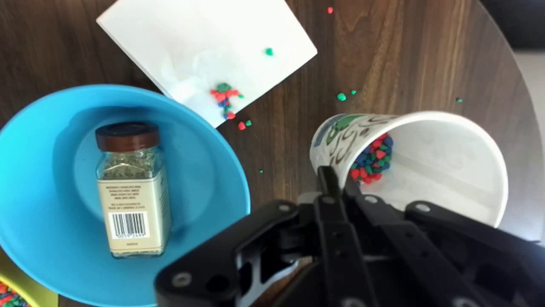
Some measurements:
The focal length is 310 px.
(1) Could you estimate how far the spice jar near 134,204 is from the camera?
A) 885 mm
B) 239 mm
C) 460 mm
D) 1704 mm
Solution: B)
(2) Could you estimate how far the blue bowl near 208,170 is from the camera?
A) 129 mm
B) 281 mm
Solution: B)
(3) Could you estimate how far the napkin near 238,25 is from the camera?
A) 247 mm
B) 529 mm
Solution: A)
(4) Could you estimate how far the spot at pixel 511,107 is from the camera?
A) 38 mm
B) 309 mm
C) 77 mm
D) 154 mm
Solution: B)
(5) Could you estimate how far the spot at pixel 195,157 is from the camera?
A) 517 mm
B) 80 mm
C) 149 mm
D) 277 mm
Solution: D)
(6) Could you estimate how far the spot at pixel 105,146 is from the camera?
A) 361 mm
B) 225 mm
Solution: B)
